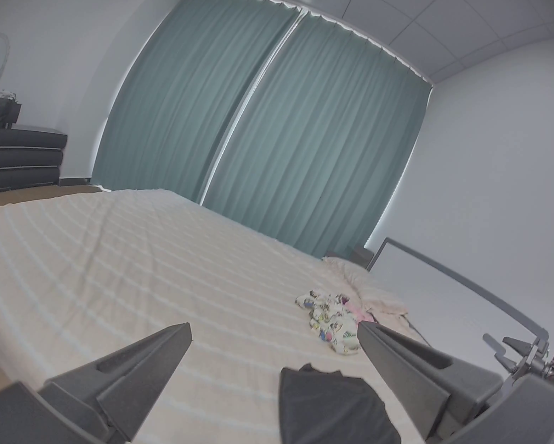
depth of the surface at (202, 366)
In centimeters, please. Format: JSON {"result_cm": 29.1}
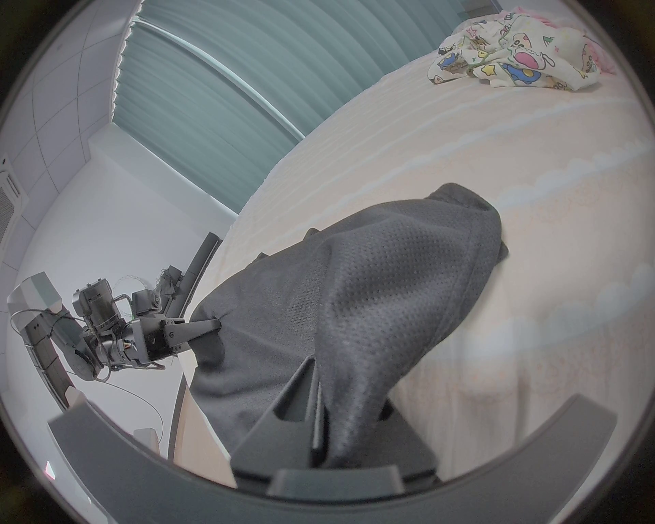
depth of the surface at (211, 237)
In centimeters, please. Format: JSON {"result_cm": 208.5}
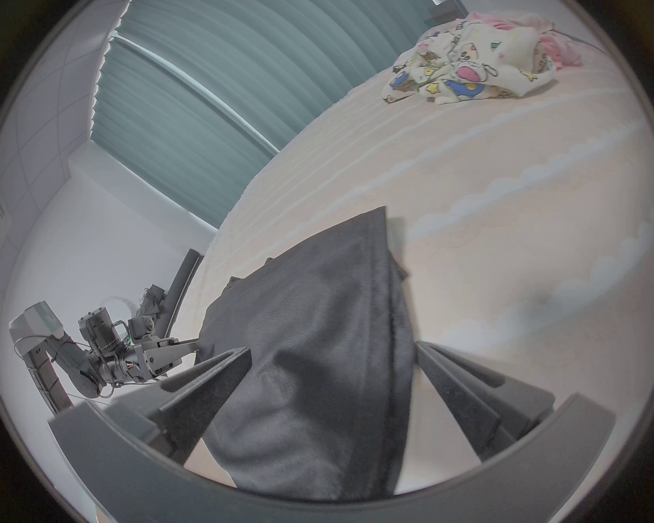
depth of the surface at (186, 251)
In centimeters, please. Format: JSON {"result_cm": 197.3}
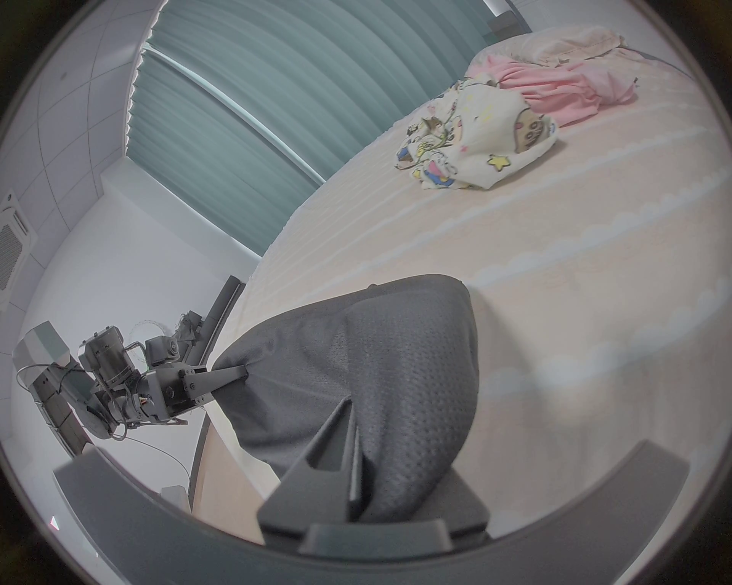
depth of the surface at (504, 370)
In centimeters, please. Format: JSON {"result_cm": 9.6}
